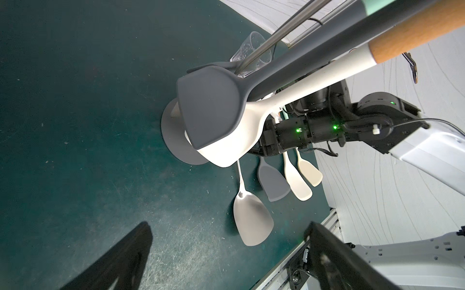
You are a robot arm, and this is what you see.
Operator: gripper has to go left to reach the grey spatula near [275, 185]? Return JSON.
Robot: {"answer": false}
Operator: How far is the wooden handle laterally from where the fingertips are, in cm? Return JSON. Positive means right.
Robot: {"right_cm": 11.1}
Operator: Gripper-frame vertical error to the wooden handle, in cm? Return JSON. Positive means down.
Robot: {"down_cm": -9.7}
